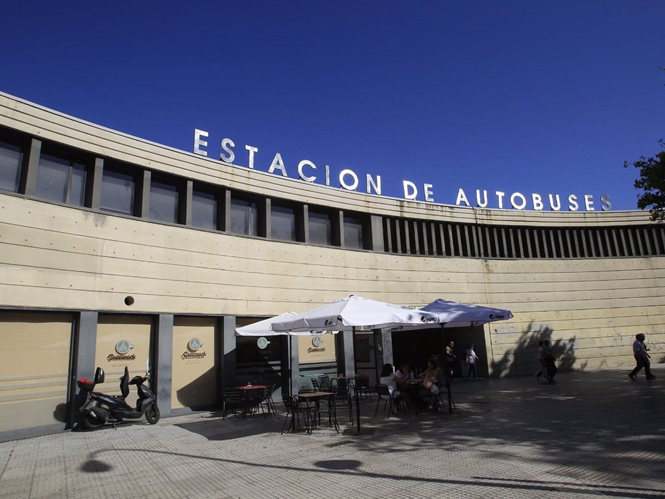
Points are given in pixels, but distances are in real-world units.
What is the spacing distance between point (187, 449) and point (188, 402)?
18.3 feet

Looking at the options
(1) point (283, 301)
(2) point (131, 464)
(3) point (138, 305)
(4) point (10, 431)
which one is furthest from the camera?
(1) point (283, 301)

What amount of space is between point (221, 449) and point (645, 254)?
24119 millimetres

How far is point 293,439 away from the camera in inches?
357

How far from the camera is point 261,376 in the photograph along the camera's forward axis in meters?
15.5

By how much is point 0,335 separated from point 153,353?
373cm

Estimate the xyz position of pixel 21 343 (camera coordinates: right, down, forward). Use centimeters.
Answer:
(-736, 222, 1107)

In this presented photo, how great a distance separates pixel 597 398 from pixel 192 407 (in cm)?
1143

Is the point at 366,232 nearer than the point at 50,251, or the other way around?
the point at 50,251

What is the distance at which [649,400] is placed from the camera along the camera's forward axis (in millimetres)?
11010

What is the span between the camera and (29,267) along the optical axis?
36.9ft

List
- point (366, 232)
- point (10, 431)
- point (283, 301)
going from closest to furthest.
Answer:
point (10, 431), point (283, 301), point (366, 232)

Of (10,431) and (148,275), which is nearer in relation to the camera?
(10,431)

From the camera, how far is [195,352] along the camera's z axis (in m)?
14.3

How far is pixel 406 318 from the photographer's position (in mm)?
9766

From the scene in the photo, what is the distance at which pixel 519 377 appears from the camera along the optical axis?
20.3 meters

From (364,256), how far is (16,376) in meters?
11.9

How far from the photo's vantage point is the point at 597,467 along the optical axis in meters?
5.87

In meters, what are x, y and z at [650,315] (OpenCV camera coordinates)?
(16.06, 3.31, 22.58)

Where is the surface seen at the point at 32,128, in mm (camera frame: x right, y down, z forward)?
(-7563, -3039, 11776)

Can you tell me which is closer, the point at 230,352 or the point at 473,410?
the point at 473,410

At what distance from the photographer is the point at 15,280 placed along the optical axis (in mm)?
10974

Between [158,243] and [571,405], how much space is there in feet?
39.6
